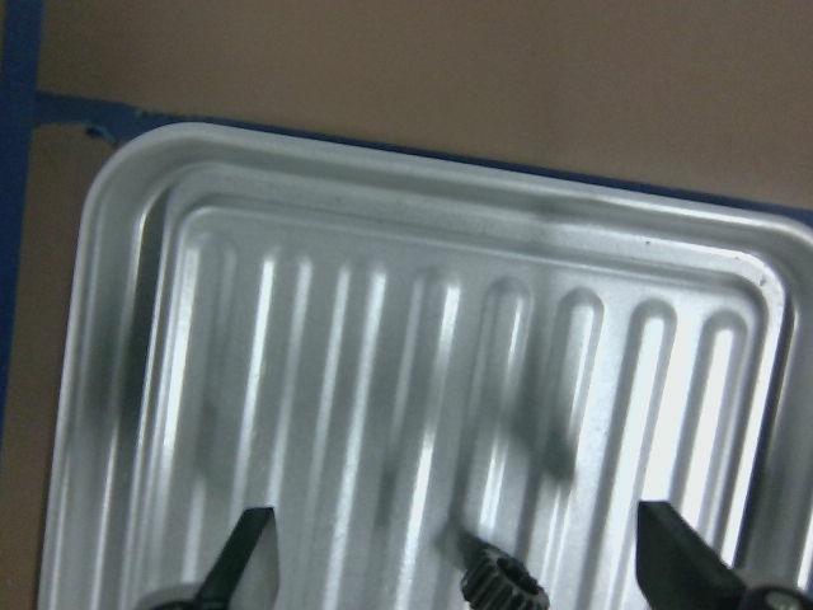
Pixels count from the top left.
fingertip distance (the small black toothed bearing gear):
0.8 inches.
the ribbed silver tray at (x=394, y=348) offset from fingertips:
0.6 inches left, 1.8 inches up, 0.3 inches forward.
